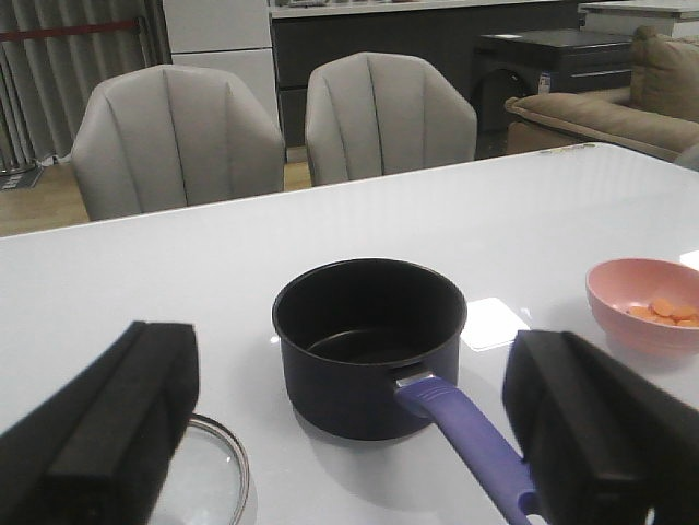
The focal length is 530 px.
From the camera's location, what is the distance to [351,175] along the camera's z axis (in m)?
1.446

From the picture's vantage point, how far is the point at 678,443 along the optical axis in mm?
69

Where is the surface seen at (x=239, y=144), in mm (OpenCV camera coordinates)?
(-274, -230, 1324)

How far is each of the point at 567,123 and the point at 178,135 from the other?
3.922 feet

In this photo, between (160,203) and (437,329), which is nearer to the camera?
(437,329)

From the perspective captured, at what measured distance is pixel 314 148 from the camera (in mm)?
1301

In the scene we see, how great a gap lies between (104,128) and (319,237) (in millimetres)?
697

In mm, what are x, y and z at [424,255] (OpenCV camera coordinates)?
(102, 24, 737)

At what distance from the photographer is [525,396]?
9.7 centimetres

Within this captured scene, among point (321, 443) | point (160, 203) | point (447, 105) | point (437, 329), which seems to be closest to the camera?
point (321, 443)

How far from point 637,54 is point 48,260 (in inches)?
71.93

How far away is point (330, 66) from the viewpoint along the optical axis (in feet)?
4.661

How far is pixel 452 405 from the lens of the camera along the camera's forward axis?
340 mm

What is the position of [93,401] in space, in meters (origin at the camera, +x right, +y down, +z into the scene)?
(-0.039, 0.025, 0.082)

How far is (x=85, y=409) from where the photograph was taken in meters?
0.080

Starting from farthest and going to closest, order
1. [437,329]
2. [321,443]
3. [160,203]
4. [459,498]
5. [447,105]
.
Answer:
[447,105] → [160,203] → [437,329] → [321,443] → [459,498]

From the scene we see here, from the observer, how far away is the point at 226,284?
0.684 m

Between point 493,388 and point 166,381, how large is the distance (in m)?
0.447

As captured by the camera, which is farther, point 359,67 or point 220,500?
point 359,67

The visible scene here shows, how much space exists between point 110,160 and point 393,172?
718 mm

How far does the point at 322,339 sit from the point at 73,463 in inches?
19.32

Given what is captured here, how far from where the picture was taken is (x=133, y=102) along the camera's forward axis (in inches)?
50.04

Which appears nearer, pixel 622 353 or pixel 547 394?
pixel 547 394
